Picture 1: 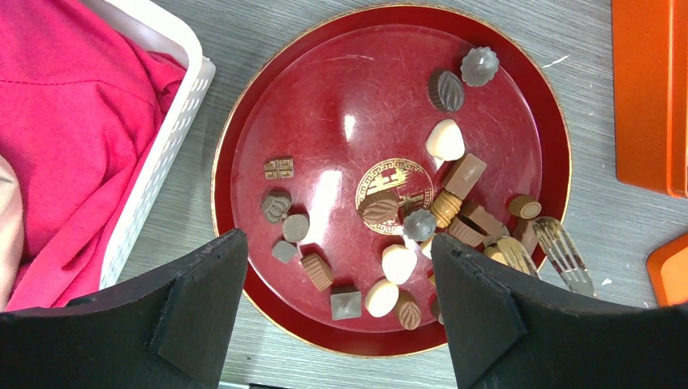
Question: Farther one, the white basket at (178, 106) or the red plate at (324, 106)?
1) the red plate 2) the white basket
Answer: 1) the red plate

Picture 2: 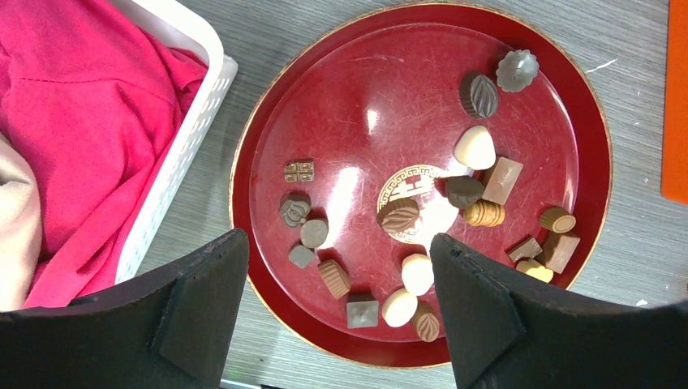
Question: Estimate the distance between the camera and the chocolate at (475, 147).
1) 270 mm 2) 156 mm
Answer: 1) 270 mm

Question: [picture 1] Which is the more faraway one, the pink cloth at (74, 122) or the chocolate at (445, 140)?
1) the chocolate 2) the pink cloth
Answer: 1) the chocolate

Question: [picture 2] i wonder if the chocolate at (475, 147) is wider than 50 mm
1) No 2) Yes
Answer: 1) No

